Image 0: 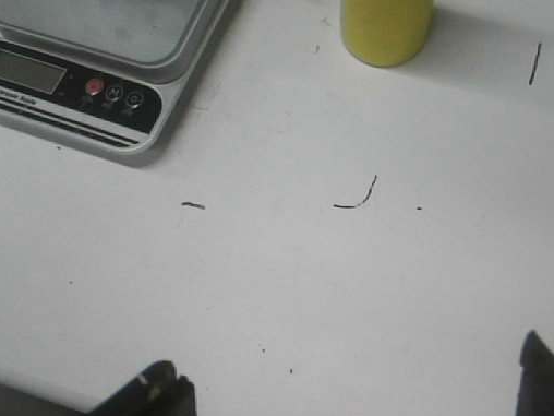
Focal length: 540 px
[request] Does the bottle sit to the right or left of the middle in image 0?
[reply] right
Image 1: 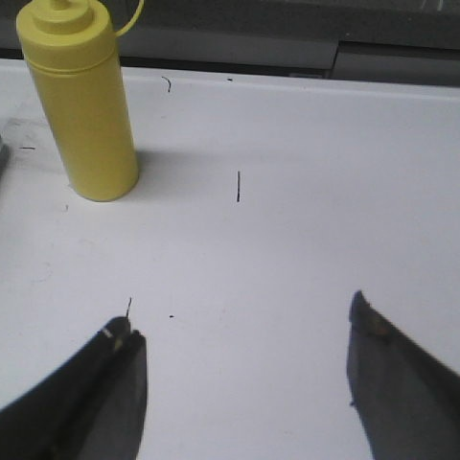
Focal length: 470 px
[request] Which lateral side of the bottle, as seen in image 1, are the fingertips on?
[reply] right
